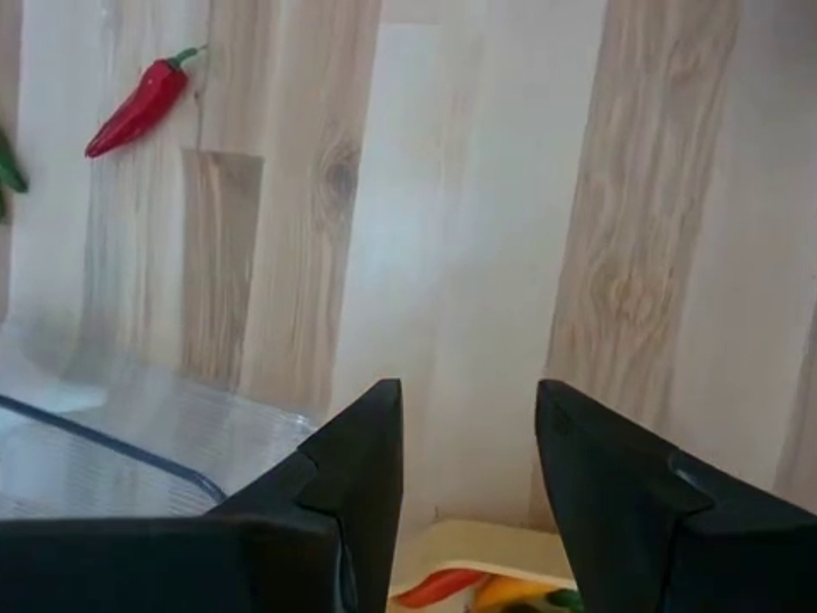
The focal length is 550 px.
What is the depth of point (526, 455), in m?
0.224
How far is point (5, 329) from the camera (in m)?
0.274
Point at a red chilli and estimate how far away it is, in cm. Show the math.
Pixel: (162, 85)
Opposite edges: (112, 148), (191, 47)
Size in the image = √((191 - 112)² + (148 - 47)²) = 128 px
Real size ≈ 5.6 cm
Depth = focal length · real size / size in the image = 550 · 5.6 / 128 = 24.1 cm
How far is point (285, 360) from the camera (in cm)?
24.3
